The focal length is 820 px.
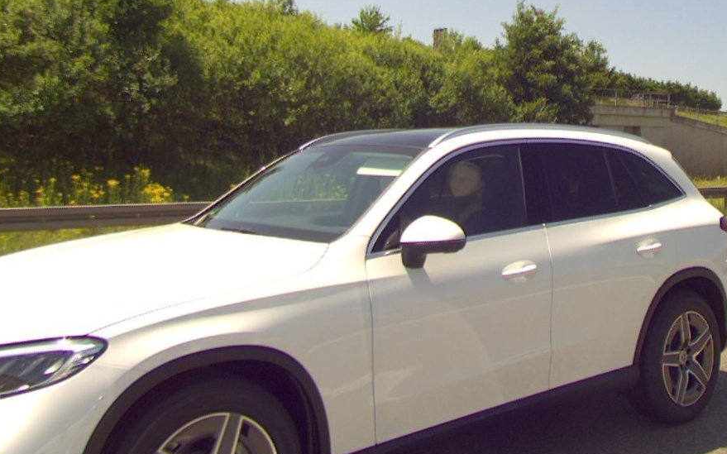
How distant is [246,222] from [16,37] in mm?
17533

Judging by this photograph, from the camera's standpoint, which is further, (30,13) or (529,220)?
(30,13)

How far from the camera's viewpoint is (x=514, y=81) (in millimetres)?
30702

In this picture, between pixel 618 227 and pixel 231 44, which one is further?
pixel 231 44

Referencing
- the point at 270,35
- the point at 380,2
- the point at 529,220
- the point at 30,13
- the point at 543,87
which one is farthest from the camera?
the point at 380,2

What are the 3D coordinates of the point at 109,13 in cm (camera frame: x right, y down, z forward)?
(-650, -532, 2156)

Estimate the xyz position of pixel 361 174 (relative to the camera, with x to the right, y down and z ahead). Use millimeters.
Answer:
(-8, -310, 5062)

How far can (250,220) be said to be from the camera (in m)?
4.89

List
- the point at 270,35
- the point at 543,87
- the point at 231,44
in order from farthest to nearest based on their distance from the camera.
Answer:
the point at 543,87 → the point at 270,35 → the point at 231,44

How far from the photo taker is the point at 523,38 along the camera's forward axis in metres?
30.8

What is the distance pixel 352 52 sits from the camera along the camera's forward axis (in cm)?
2689

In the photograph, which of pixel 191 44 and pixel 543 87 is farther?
pixel 543 87

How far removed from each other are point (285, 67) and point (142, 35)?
4.54 m

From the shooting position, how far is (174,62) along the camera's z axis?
22416mm

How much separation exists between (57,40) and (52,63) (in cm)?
72

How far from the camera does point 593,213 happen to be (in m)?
4.14

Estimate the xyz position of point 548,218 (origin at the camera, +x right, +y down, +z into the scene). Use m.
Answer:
(1.00, -0.04, 4.35)

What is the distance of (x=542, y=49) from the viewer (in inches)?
1217

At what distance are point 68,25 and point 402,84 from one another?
10111 millimetres

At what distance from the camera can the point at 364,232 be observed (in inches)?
147

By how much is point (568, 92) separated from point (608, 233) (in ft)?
89.5

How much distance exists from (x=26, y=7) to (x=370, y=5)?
55.2 m

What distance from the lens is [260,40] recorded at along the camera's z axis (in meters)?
24.4
